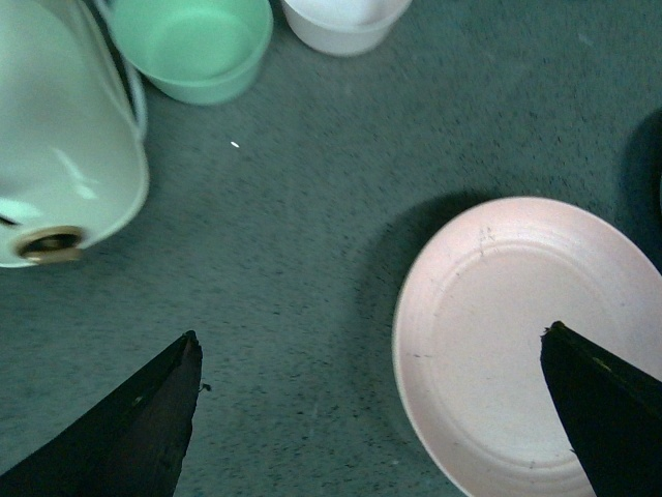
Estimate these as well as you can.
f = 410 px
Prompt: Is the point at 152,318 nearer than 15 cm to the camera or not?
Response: no

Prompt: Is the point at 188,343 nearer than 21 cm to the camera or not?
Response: yes

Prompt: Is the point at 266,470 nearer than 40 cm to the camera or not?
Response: yes

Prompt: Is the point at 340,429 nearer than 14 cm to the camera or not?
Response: no

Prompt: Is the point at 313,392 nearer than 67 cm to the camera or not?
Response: yes

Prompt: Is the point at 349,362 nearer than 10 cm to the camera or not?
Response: no

